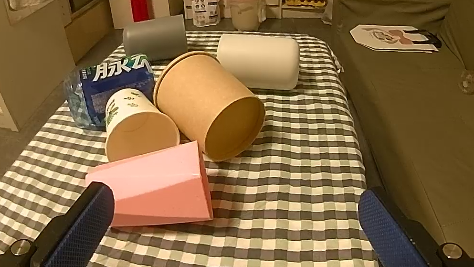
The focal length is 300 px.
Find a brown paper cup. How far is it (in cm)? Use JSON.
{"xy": [215, 110], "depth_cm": 25.1}
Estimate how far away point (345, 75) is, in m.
1.022
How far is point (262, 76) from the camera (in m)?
0.366
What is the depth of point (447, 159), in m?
0.522
